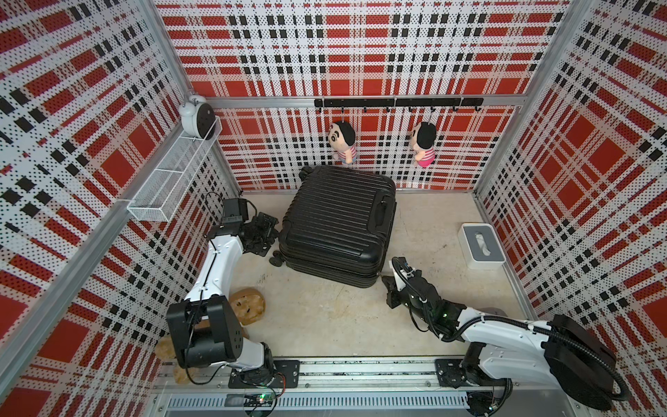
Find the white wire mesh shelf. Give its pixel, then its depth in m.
(161, 195), 0.705 m
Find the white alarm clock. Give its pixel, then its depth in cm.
(198, 117), 79.5 cm
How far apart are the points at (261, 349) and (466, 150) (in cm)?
107.7
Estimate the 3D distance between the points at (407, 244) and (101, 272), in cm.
93.5
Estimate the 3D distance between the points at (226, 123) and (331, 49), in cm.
49.7
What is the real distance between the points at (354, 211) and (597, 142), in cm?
70.3
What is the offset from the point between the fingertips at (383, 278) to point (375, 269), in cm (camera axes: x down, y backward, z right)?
-3.2, 0.9, -2.8
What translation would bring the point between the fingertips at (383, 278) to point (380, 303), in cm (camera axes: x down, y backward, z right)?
10.2, -5.3, -0.4
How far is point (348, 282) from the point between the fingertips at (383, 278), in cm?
13.7
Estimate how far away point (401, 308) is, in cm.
87.7
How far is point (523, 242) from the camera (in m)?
0.974
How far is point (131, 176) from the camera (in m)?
0.671
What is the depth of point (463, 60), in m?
0.831
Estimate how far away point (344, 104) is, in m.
0.898
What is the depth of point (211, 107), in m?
0.871
